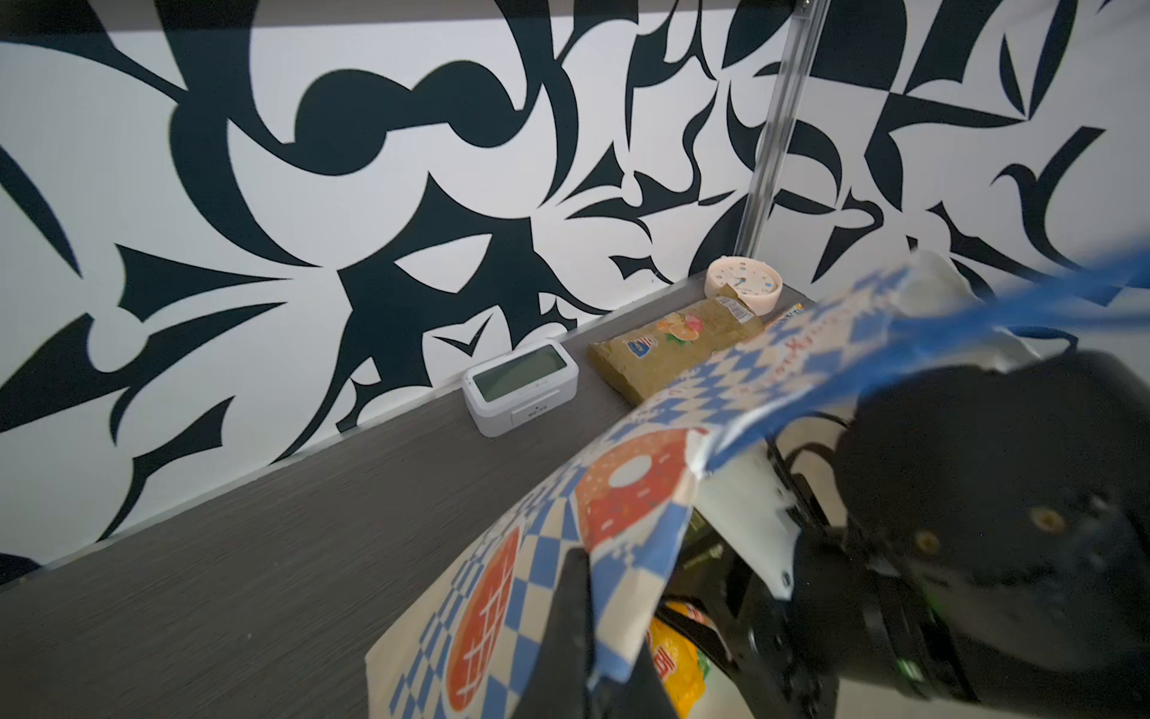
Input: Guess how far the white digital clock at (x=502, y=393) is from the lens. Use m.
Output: 0.478m.
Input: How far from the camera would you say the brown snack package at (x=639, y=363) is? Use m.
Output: 0.503m.
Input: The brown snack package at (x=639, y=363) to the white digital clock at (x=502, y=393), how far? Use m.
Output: 0.171m.
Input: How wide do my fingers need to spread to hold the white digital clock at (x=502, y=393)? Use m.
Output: 0.084m.
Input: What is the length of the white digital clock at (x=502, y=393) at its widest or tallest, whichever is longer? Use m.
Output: 0.142m.
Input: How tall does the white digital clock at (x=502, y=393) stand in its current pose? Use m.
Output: 0.047m.
